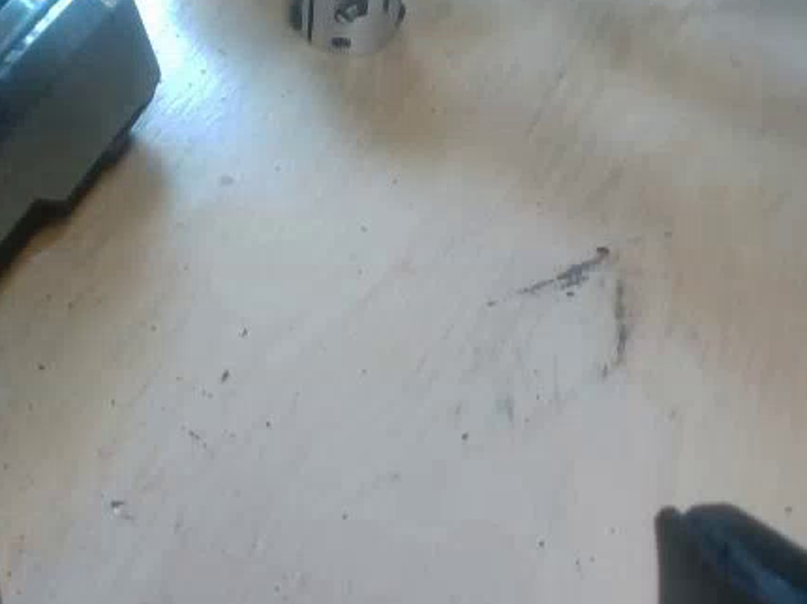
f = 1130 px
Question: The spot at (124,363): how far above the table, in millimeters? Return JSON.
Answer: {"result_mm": 0}

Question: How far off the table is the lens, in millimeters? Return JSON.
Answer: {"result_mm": 272}

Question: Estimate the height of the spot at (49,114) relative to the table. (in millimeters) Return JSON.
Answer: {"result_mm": 44}

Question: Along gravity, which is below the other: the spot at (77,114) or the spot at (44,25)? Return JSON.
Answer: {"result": "spot at (77,114)"}

